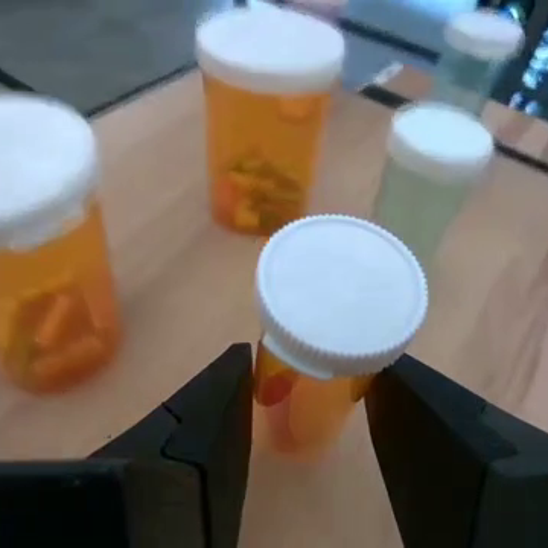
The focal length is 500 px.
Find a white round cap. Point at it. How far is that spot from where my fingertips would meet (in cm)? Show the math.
Where the fingertips would meet: at (307, 365), depth ≈ 11.0 cm
White round cap: at (340, 273), depth ≈ 7.9 cm
Forward = object depth - fingertip depth = 7.9 - 11.0 = -3.1 cm
Right of the fingertips ≈ 0.2 cm
Down from the fingertips ≈ -2.0 cm
Total distance = √(forward² + right² + down²) = √((-3.1)² + 0.2² + (-2.0)²) = 3.7 cm
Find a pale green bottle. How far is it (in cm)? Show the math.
Position in the image: (442, 142)
Edge pixels: (388, 152), (464, 200)
Apparent size = √((464 - 388)² + (200 - 152)²) = 90 px
Real size ≈ 2.4 cm
Distance = focal length × real size / apparent size = 500 × 2.4 / 90 = 13.3 cm
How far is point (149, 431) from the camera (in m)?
0.066
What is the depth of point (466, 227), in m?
0.196
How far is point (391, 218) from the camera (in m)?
0.144
